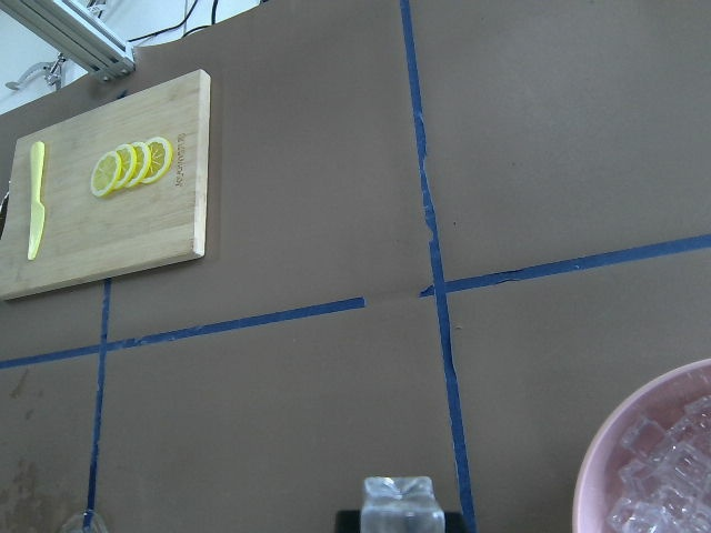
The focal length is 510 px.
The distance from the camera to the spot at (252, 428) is 488 mm.
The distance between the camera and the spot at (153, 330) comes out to 567 mm.
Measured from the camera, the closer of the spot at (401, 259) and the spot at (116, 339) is the spot at (401, 259).
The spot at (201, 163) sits 591 mm from the camera.
